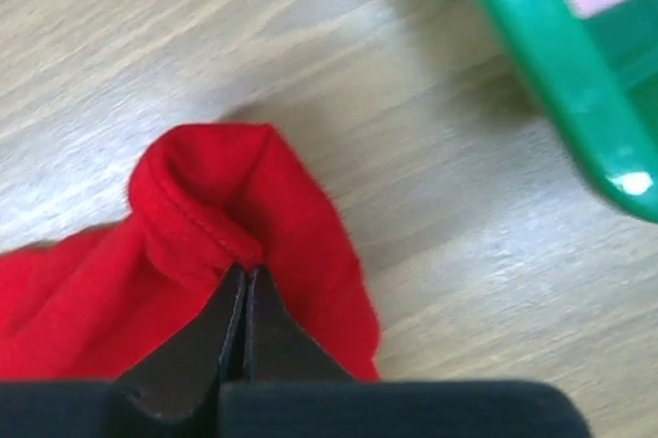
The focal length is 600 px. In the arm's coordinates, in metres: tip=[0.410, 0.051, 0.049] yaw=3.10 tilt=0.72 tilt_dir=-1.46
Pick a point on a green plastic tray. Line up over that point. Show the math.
Green plastic tray: pixel (646, 84)
Where the gripper would land: (268, 247)
Offset right in the image ≈ 0.101 m
Offset up in the image ≈ 0.047 m
Image right, in the arm's axes = (cos(yaw), sin(yaw)) = (cos(3.10), sin(3.10)) = (-0.999, 0.042)
Image up, in the arm's axes = (-sin(yaw), cos(yaw)) = (-0.042, -0.999)
Move = offset right * image right + offset up * image up = 0.101 * (-0.999, 0.042) + 0.047 * (-0.042, -0.999) = (-0.103, -0.043) m
Target = tip + move = (0.410, 0.051) + (-0.103, -0.043) = (0.307, 0.008) m
Length of the move = sqrt((-0.103)^2 + (-0.043)^2) = 0.112 m
Lined up before the move (within 0.02 m)? 0.112 >= 0.02, so no
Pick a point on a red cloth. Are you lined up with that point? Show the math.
Red cloth: pixel (80, 305)
Where the gripper would land: (268, 247)
Offset right in the image ≈ -0.051 m
Offset up in the image ≈ -0.013 m
Image right, in the arm's axes = (cos(yaw), sin(yaw)) = (cos(3.10), sin(3.10)) = (-0.999, 0.042)
Image up, in the arm's axes = (-sin(yaw), cos(yaw)) = (-0.042, -0.999)
Move = offset right * image right + offset up * image up = -0.051 * (-0.999, 0.042) + (-0.013) * (-0.042, -0.999) = (0.051, 0.011) m
Target = tip + move = (0.410, 0.051) + (0.051, 0.011) = (0.461, 0.062) m
Length of the move = sqrt(0.051^2 + 0.011^2) = 0.052 m
Lined up (within 0.02 m)? 0.052 >= 0.02, so no
